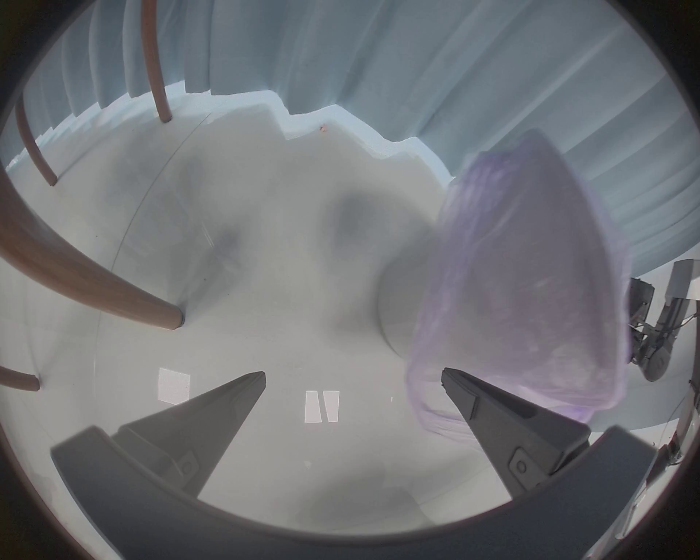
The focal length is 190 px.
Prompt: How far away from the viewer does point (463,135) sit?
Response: 330 millimeters

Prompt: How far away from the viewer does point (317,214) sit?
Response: 270 millimeters

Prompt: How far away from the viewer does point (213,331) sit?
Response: 180 millimeters

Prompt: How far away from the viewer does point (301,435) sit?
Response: 179 millimeters

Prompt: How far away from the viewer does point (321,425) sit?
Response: 190 millimeters

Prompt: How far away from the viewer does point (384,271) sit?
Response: 285 millimeters

